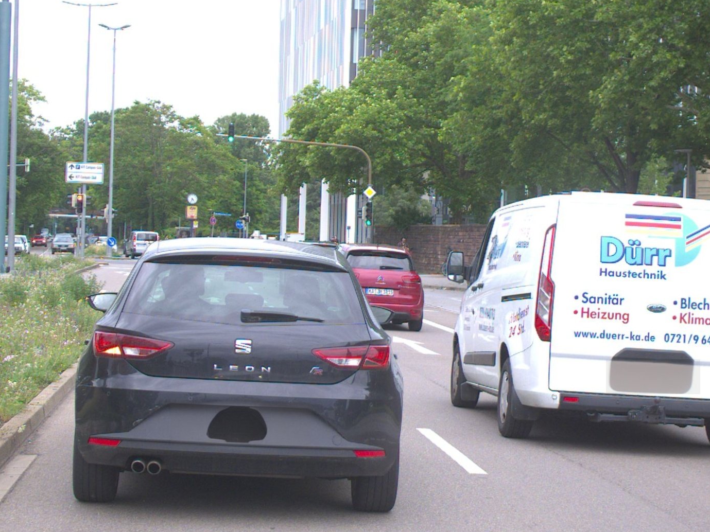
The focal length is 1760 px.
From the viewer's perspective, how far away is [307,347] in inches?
330

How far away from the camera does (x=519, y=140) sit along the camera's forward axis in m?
64.0

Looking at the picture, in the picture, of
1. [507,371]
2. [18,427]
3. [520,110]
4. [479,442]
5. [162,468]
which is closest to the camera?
[162,468]

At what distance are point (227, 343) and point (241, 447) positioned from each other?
49 centimetres

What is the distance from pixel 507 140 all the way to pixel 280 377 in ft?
188

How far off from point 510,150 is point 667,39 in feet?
64.9

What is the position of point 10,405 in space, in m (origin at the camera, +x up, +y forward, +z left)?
(-0.99, 12.63, 2.47)

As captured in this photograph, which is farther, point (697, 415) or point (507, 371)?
point (507, 371)

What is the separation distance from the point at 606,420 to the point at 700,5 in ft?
112

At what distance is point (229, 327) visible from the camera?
333 inches

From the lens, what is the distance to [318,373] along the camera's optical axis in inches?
328

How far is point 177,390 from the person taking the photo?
828 cm

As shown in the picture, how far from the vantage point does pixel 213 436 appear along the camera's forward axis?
829 cm

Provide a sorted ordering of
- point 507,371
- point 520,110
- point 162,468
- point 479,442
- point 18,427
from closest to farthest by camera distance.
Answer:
point 162,468, point 18,427, point 479,442, point 507,371, point 520,110

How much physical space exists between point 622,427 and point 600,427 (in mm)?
239

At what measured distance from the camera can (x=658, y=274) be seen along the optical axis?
12.9 m

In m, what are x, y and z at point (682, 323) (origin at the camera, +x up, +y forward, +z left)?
(-0.42, 12.84, -2.38)

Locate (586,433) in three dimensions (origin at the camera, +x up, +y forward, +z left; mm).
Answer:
(-1189, 12627, -1657)

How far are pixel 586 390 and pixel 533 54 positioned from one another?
3801 cm

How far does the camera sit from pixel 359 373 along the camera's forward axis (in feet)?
27.9

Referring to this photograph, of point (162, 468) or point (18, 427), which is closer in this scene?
point (162, 468)

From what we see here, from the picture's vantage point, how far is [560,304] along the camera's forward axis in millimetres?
13014
